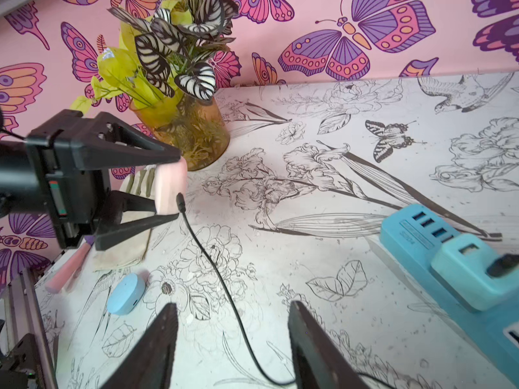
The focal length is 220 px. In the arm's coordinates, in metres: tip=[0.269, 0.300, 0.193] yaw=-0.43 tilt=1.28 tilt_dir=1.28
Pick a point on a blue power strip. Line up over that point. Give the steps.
Blue power strip: at (414, 238)
Spot straight below the gripper: (309, 377)
Error right in the image ≈ 0.131 m
Error up in the image ≈ 0.094 m
Image right, in the arm's axes = (cos(yaw), sin(yaw)) = (cos(-0.43), sin(-0.43)) = (0.909, -0.417)
Image up, in the arm's axes = (-sin(yaw), cos(yaw)) = (0.417, 0.909)
Move = error right * image right + error up * image up = 0.131 * (0.909, -0.417) + 0.094 * (0.417, 0.909) = (0.158, 0.031) m
Target = tip + move = (0.269, 0.300) + (0.158, 0.031) = (0.427, 0.331) m
Distance to move = sqrt(0.158^2 + 0.031^2) = 0.161 m
Lined up to begin with (within 0.02 m)? 0.161 >= 0.02, so no
